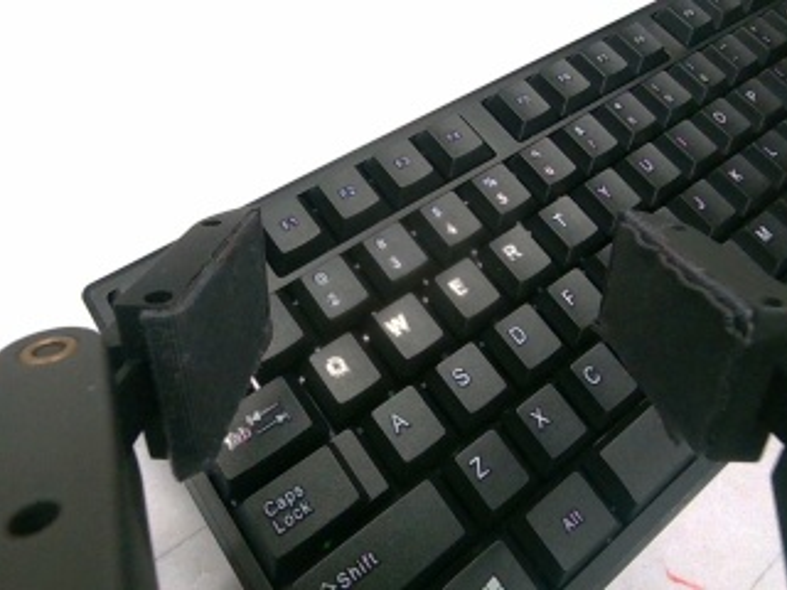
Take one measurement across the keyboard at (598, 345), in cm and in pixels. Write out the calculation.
True size ≈ 13.1 cm
Opposite edges: (472, 92), (679, 506)
Size in pixels = sqrt((679 - 472)^2 + (506 - 92)^2) = 463 px
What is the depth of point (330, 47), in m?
0.200
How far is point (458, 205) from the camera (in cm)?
14.8
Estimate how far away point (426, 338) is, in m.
0.131
